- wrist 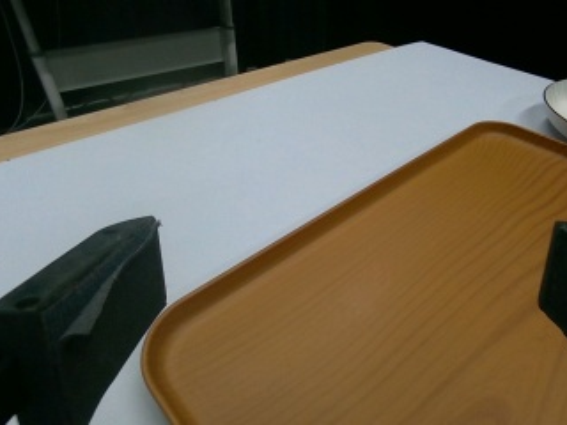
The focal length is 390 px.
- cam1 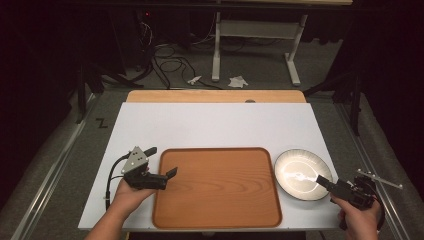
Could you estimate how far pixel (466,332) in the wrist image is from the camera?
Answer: 20.0 cm
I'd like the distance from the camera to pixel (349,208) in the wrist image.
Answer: 27.2 cm
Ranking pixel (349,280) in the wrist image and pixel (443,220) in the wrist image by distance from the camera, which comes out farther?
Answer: pixel (443,220) in the wrist image
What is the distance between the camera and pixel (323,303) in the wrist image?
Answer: 21.7 cm
